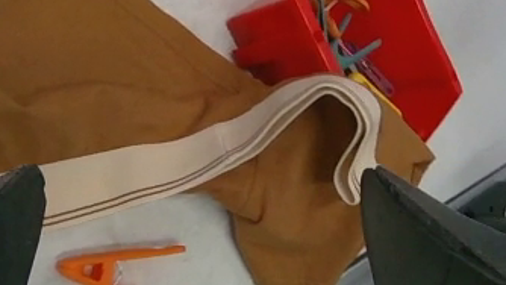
Is it a move to the right to line the TCP up with the orange clothespin @ x=94, y=270? Answer yes or no.
Answer:
No.
Where along the depth axis is the red bin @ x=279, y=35, counting from the camera, in inches? No need to be exact.
Answer:
15
The gripper must shift which way to line up with the brown underwear, left or right?
Answer:
left
How far forward of the tool tip is the brown underwear, along the tool axis, in inches? No need to be exact.
Answer:
6
Does aligning the hand with the red bin involve moving right? Answer yes or no.
Answer:
Yes.
Give the along-axis distance from the fingertip plane to the orange clothespin @ x=94, y=270. Use inches. No need to be exact.
Answer:
2
